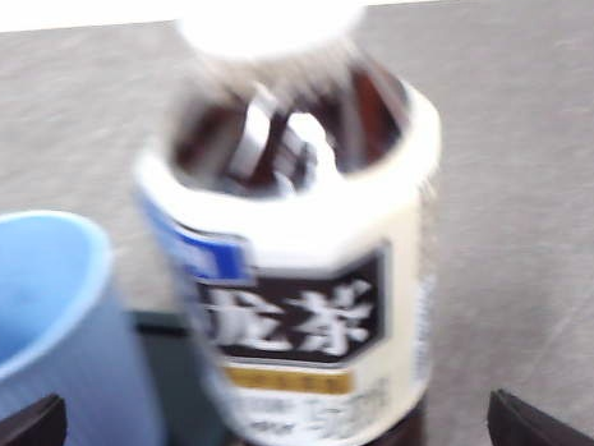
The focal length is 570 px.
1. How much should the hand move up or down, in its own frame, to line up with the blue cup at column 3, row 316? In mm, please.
30 down
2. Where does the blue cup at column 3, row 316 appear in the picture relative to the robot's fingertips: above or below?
above
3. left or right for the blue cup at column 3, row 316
left
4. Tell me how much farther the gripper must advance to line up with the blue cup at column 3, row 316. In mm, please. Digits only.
111
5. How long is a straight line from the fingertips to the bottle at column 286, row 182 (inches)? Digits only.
2.1
